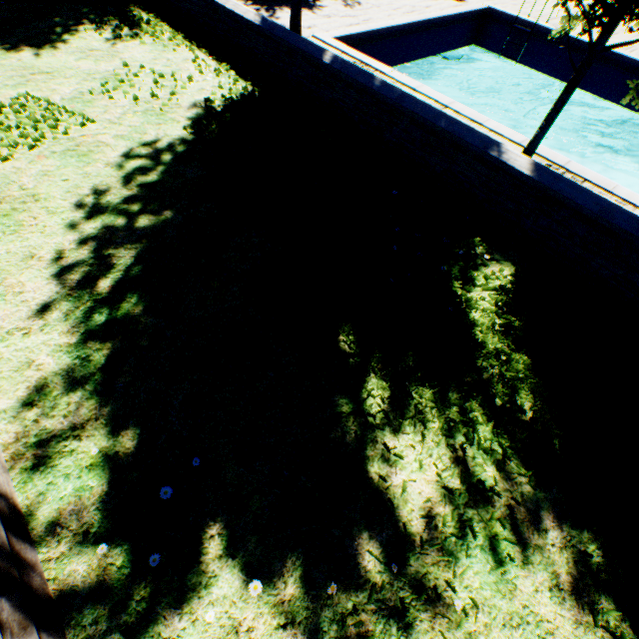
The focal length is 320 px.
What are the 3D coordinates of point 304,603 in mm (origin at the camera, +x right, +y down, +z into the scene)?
(-103, 1889, 2125)

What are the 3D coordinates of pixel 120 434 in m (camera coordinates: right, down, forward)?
(-1.62, 0.94, 2.59)

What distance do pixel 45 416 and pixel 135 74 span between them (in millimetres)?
6433

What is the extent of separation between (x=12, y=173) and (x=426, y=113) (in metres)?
5.64

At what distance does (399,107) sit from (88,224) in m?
4.48

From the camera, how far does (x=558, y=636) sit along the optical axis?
7.04ft

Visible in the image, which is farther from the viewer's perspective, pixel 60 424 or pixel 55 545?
pixel 60 424

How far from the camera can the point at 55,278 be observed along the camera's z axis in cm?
337

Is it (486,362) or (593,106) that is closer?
(486,362)

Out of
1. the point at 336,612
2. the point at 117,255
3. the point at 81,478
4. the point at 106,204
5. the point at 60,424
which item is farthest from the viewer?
the point at 106,204

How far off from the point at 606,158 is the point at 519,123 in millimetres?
3107

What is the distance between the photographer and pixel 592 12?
3682mm

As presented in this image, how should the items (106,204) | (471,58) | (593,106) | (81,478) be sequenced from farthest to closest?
(471,58)
(593,106)
(106,204)
(81,478)

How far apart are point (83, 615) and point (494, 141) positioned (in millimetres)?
5960

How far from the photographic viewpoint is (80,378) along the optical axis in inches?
111

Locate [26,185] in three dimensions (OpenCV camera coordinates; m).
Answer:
(-3.78, -1.73, 4.12)

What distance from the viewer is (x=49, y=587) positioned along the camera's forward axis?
6.73ft

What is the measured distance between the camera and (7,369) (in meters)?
2.80

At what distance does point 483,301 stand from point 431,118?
269cm

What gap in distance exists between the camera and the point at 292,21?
660 centimetres

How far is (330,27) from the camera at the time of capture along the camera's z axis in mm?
8539

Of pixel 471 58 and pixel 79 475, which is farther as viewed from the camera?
pixel 471 58

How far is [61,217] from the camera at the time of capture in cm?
387
